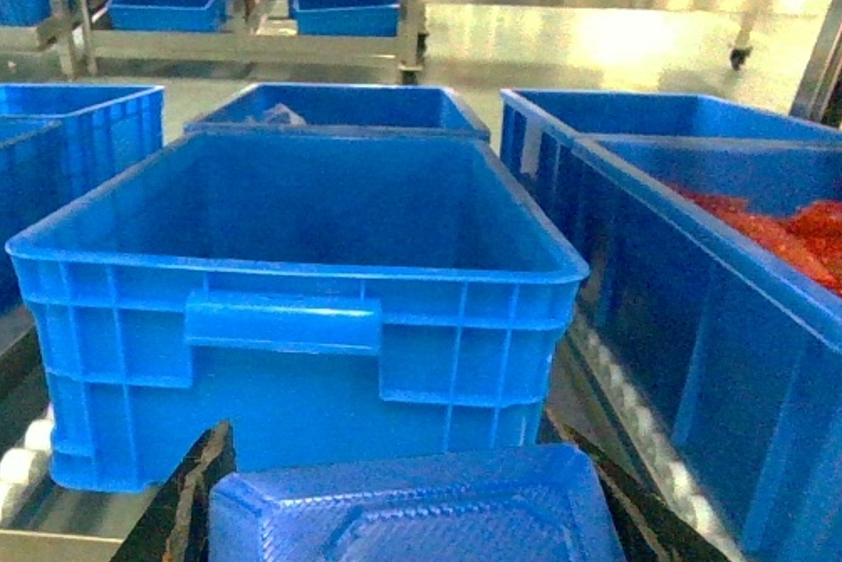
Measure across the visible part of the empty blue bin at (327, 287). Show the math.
Real span ≈ 30.1 cm
Edge pixels: (36, 322), (579, 257)
Apparent span = √((579 − 36)² + (322 − 257)²) = 547 px
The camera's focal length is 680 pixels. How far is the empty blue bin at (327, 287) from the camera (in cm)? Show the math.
Depth = focal length × real span / apparent span = 680 × 30.1 / 547 = 37.4 cm
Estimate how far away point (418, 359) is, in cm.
36.2
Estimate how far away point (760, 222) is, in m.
0.638
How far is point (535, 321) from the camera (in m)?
0.349
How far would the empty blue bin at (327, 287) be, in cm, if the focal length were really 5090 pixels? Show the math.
Depth = focal length × real span / apparent span = 5090 × 30.1 / 547 = 280.1 cm
